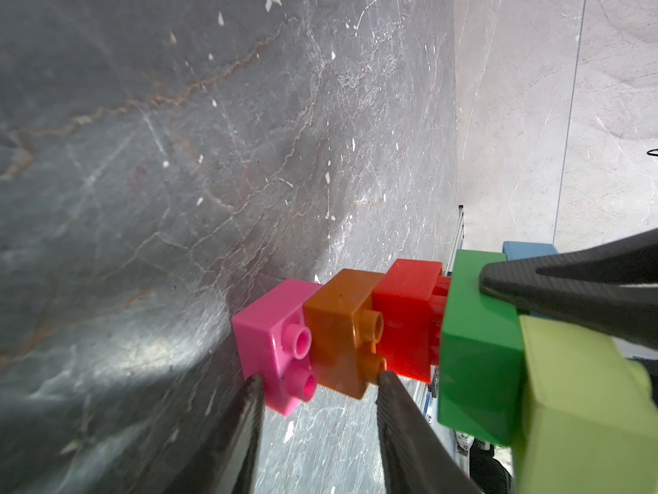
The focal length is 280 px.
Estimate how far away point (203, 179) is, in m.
0.077
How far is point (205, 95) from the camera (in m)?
0.076
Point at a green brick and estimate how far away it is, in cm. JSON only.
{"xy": [483, 366], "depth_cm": 6.9}
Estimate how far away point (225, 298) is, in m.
0.085
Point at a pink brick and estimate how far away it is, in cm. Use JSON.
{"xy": [269, 328], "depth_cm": 7.9}
